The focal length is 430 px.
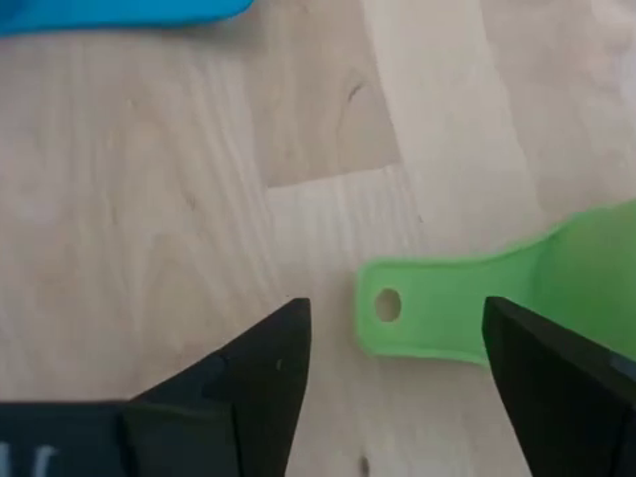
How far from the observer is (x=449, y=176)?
0.143 meters

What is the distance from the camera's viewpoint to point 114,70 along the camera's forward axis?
141mm

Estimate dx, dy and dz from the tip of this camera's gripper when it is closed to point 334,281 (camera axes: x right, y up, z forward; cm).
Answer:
(-1.4, 0.6, 2.6)

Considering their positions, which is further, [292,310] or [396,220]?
[396,220]

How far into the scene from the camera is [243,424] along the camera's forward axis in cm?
6.3

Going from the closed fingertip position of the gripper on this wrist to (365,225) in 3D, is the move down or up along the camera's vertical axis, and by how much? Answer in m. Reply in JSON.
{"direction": "up", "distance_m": 0.023}

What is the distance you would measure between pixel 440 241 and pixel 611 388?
0.275 feet

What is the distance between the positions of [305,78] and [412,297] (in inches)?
3.20

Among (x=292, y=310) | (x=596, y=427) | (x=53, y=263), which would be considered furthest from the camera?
(x=53, y=263)

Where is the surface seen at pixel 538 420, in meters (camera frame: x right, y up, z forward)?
(0.041, -0.034, 0.076)

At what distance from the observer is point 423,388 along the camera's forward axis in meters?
0.129

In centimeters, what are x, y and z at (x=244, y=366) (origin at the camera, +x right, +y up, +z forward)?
(-1.2, -2.1, 7.0)

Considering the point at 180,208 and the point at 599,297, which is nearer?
the point at 599,297

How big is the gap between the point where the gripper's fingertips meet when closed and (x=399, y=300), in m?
0.026

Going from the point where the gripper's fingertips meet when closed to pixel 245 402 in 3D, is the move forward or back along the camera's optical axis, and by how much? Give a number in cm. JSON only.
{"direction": "back", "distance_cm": 4.4}

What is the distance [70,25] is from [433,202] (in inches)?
5.08

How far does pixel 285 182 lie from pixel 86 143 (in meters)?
0.061

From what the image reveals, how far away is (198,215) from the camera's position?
135mm

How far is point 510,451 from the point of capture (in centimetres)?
12.7

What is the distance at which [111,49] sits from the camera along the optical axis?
0.143m

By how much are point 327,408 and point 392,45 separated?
124 millimetres

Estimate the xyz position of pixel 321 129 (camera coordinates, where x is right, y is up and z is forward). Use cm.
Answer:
(0.1, 3.6, 14.3)

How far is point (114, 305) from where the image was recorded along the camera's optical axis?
0.128 m

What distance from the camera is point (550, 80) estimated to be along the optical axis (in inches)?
6.05

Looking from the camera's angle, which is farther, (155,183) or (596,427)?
(155,183)

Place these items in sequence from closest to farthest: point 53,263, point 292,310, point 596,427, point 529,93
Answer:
point 596,427
point 292,310
point 53,263
point 529,93
